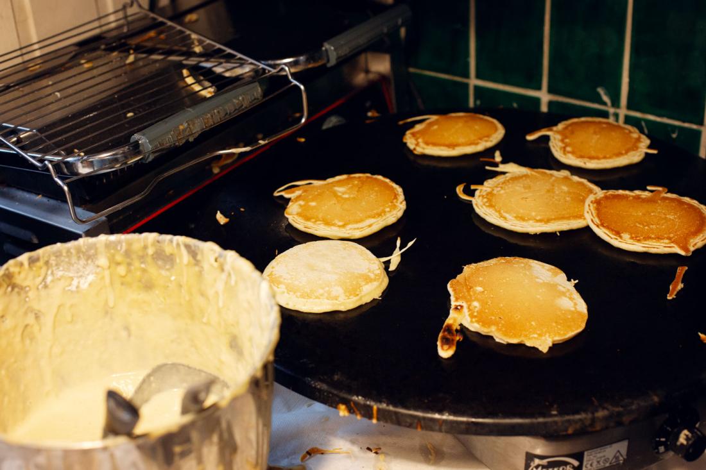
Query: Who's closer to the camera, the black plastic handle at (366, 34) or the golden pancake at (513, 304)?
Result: the golden pancake
